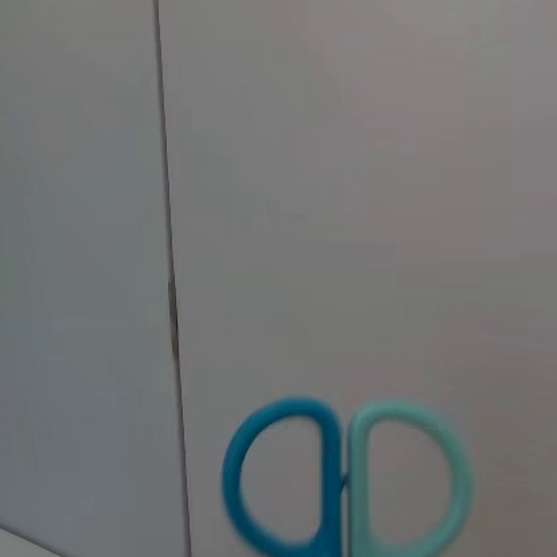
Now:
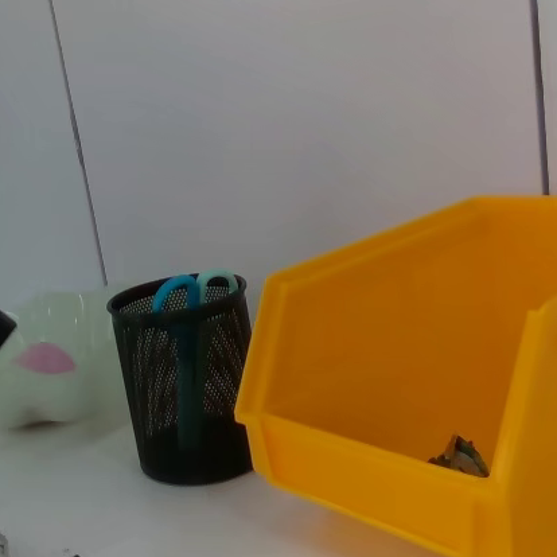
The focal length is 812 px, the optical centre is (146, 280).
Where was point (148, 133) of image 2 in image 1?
[292, 341]
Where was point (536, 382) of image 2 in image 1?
out of view
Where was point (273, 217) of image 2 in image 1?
[518, 548]
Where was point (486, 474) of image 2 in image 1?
out of view
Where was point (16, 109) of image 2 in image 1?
[90, 257]
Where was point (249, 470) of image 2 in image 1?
out of view
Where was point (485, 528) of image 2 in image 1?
out of view
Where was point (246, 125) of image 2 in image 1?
[486, 374]
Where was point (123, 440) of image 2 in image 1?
out of view
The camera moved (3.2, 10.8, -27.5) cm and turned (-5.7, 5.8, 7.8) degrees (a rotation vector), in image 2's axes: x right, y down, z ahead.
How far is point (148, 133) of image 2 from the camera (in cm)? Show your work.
Same point in image 1: (292, 341)
Lens distortion: small
Corrected for the turn = (292, 341) rotated by (5.7, -5.8, -7.8) degrees = (210, 245)
Disparity in y = 245 - 133 = 112 px
Pixels from centre = 245 - 280 = -35 px
Depth = (focal length * move down - pixels from centre * move ahead) / disparity = (812 * 10.8 - (-35) * (-27.5)) / 112 = (8769.6 - 962.5) / 112 = 7807.1 / 112 = 69.7 cm
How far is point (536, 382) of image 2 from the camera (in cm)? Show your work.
Same point in image 1: out of view, so can't triangulate
Depth: about 30.0 cm
